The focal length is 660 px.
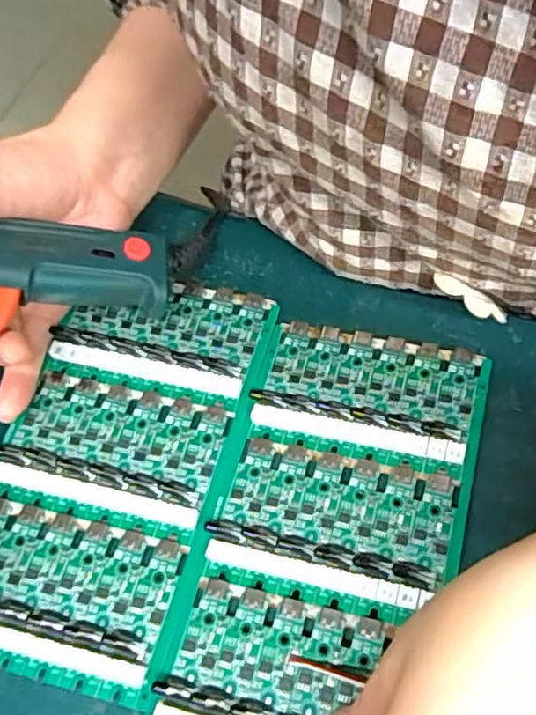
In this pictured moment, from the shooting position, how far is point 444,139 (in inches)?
7.30

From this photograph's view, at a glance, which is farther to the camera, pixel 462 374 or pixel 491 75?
pixel 462 374

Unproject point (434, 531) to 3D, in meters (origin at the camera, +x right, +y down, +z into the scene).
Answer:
(0.069, 0.072, 0.267)

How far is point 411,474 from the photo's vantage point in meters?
0.28

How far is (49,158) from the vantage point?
30.1 cm

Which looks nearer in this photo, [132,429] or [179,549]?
[179,549]

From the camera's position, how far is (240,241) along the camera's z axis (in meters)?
0.36

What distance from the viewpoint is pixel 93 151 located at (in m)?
0.31

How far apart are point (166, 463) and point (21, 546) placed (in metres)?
0.07

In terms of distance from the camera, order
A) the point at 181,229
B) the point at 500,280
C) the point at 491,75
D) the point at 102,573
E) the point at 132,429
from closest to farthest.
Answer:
1. the point at 491,75
2. the point at 500,280
3. the point at 102,573
4. the point at 132,429
5. the point at 181,229

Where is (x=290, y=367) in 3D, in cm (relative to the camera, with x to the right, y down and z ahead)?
(1.2, 0.5, 31.9)

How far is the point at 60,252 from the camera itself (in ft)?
0.99

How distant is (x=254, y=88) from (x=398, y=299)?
138 mm

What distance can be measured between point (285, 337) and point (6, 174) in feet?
0.46

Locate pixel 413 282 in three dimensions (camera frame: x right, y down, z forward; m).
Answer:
(0.067, -0.034, 0.300)

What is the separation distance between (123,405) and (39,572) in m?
0.08

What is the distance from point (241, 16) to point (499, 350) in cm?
18.6

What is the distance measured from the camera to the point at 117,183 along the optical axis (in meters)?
0.33

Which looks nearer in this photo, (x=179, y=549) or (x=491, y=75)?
(x=491, y=75)

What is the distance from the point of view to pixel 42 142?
0.994ft

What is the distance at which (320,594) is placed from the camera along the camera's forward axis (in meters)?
0.26

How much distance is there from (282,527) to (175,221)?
178mm

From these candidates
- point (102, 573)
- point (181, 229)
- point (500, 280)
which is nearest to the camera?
point (500, 280)
